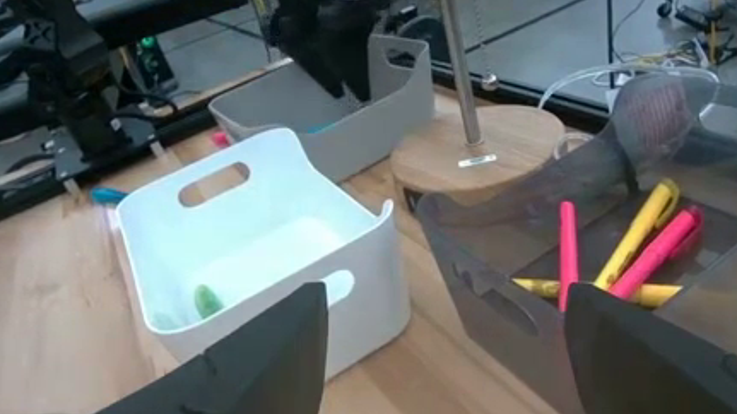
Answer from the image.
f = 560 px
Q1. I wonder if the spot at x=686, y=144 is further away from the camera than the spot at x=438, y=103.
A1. Nope

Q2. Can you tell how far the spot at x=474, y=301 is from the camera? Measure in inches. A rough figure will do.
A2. 11 in

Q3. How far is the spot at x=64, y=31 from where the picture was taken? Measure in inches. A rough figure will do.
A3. 24 in

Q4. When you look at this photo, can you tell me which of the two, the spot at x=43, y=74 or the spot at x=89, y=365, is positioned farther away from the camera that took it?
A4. The spot at x=43, y=74

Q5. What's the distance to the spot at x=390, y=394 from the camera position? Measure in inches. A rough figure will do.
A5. 12 in

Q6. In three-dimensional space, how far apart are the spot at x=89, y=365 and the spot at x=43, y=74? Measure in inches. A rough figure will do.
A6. 16 in

